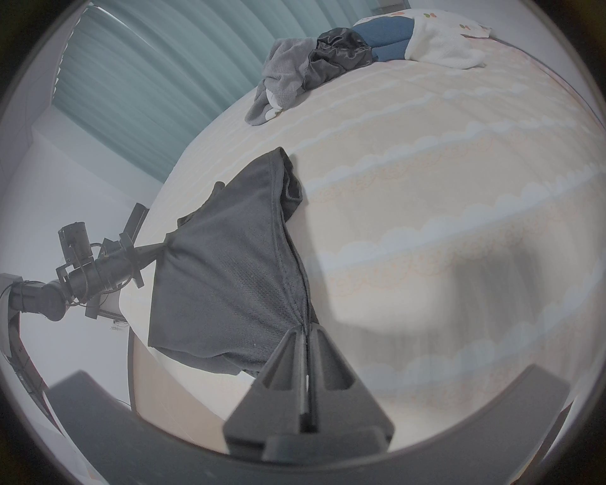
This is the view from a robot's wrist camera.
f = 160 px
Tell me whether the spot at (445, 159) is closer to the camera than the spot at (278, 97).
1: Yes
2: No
1
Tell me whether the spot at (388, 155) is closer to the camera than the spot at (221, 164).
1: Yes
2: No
1
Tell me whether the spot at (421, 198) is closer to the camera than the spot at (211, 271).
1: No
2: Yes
2
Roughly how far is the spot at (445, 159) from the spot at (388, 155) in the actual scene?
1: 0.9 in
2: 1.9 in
2
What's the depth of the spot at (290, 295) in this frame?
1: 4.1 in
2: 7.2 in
1
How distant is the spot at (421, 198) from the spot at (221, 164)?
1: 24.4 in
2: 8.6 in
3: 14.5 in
3
